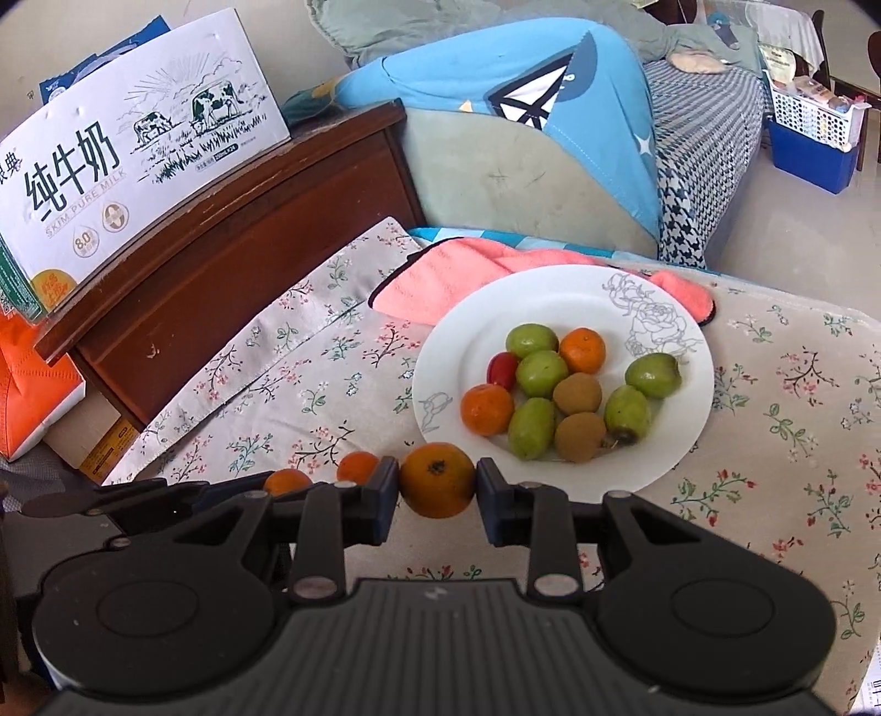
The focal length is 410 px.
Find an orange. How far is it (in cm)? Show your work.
Pixel: (436, 481)
Opposite edges: (436, 442), (436, 519)
Apparent size = 519 − 442 = 77 px
Physical size ≈ 2.6 cm
Depth = focal length × physical size / apparent size = 410 × 2.6 / 77 = 13.8 cm
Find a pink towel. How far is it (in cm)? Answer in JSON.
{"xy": [441, 276], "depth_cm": 36.1}
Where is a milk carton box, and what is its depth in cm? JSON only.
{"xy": [138, 166], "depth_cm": 30.0}
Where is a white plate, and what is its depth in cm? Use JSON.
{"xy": [606, 292], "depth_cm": 29.1}
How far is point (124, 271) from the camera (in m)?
0.284
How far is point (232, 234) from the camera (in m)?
0.363
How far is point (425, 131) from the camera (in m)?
0.439
